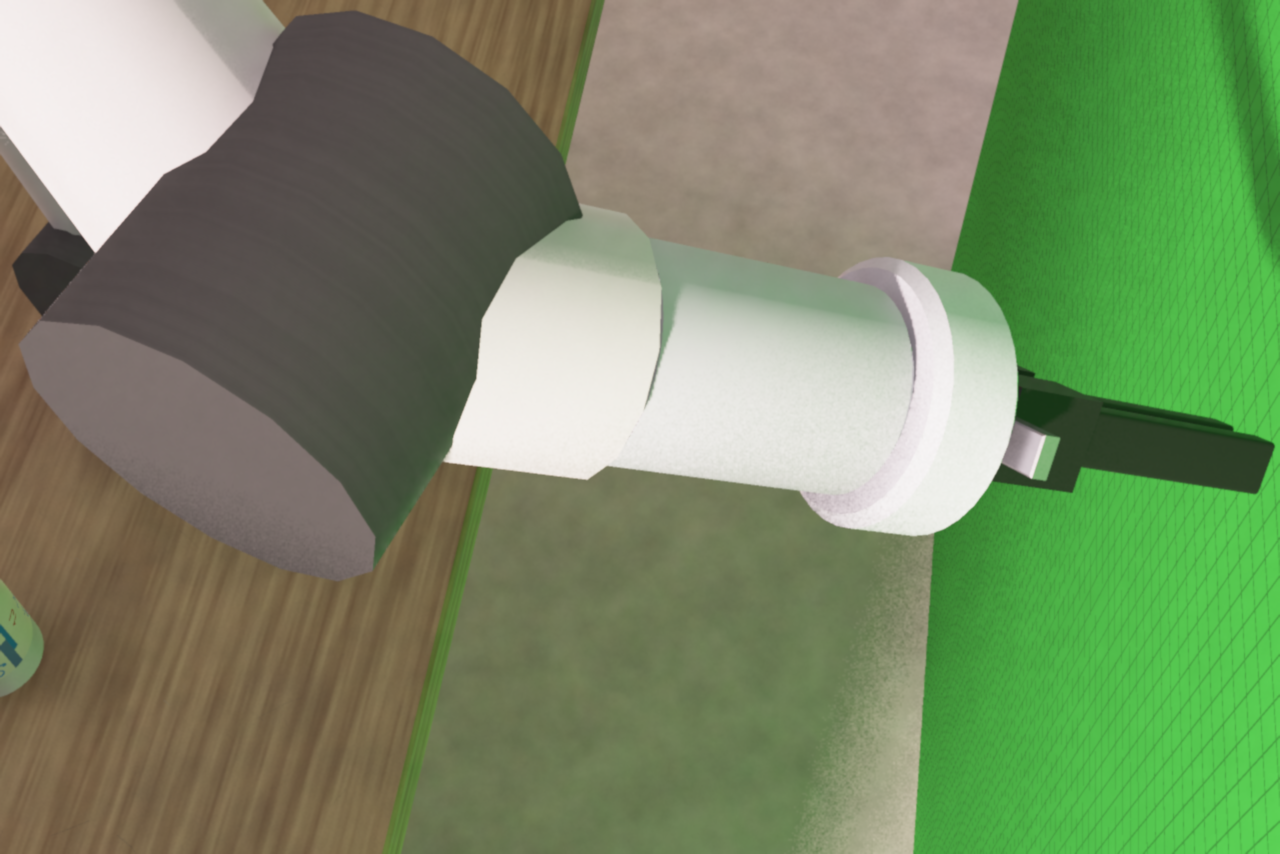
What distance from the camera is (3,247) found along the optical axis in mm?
849

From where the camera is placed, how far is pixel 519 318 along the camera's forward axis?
0.339 meters

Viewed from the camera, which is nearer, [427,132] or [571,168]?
[427,132]

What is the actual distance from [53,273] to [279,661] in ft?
0.654

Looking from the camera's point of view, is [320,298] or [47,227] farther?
[47,227]

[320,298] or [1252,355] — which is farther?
[1252,355]

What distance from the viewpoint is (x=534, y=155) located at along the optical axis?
342 mm

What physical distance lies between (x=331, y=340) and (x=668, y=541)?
58.82 inches

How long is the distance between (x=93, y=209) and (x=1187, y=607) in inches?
19.74

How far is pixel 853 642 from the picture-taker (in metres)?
1.718

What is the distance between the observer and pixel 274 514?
0.334m

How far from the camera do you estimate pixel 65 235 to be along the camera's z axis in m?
0.677

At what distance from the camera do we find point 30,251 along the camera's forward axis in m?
0.680

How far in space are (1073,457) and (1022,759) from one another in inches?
25.41

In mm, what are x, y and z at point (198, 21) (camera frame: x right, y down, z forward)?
(-95, -88, 339)

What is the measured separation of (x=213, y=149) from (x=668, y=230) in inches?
67.70

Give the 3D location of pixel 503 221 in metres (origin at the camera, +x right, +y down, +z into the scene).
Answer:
(-0.029, -0.044, 0.335)

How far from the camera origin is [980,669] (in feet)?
4.185

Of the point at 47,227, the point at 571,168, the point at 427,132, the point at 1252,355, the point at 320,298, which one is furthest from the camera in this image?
the point at 571,168

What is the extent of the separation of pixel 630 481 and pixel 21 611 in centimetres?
115.9

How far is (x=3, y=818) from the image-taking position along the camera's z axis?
0.681 metres

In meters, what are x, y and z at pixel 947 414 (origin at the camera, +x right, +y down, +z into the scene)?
(0.077, -0.003, 0.393)

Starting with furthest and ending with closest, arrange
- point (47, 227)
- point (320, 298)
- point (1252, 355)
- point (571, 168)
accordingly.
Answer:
point (571, 168), point (47, 227), point (1252, 355), point (320, 298)
